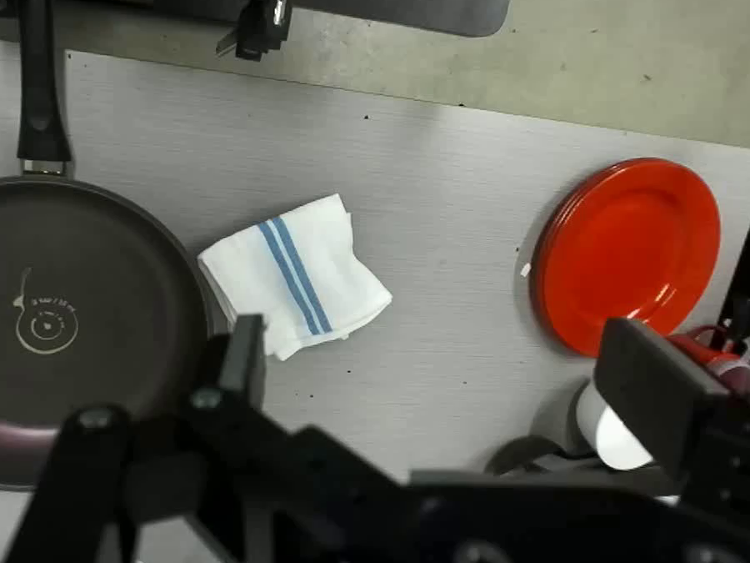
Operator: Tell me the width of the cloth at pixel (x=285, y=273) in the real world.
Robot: 15.4 centimeters
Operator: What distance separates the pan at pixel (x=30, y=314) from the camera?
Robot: 60.6 centimeters
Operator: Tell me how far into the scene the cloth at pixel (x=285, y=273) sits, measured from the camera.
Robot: 65.4 centimeters
